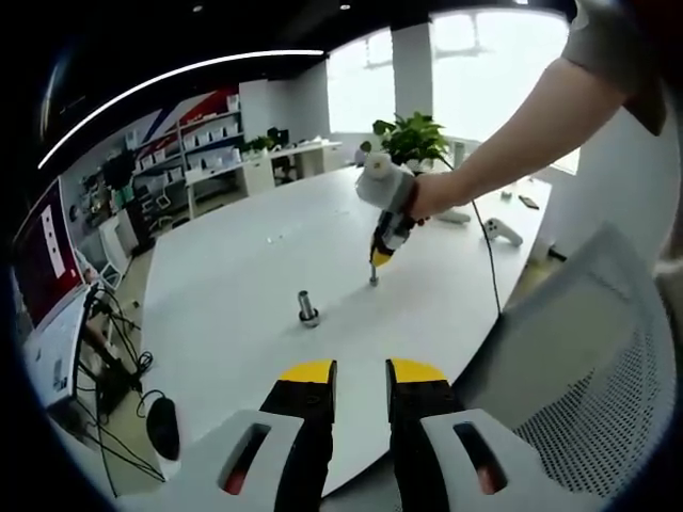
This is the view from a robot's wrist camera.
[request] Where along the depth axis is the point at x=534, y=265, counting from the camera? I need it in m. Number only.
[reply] 1.73
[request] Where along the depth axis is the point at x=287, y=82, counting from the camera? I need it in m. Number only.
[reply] 4.28
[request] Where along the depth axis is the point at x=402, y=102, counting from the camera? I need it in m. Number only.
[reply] 2.43
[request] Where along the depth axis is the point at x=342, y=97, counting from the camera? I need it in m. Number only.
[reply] 3.48
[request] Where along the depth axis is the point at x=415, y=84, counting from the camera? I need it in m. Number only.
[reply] 2.16
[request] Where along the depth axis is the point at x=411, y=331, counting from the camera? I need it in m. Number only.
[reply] 0.35
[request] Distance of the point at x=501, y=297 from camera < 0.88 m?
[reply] Yes
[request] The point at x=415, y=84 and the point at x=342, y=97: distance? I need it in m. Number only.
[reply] 1.88
